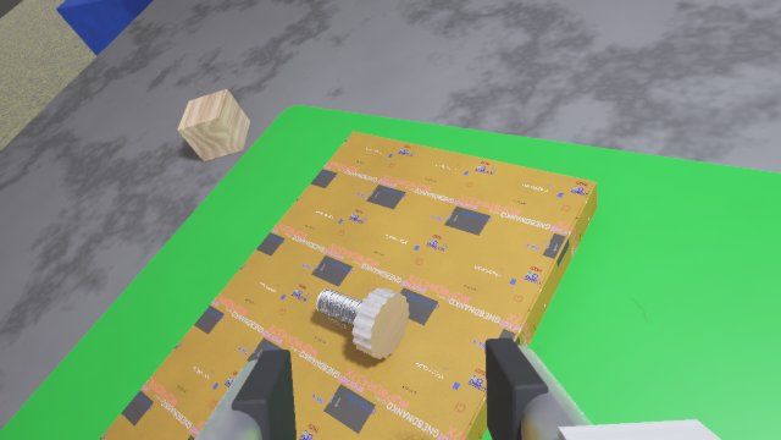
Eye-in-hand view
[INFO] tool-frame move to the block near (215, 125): 12.6 cm to the left; 8.0 cm up; 27.7 cm forward
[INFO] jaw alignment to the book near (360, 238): 1.3 cm to the left; 1.2 cm up
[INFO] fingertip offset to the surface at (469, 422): 3.2 cm to the right; 4.6 cm down; 6.8 cm forward
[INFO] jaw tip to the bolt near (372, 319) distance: 8.5 cm
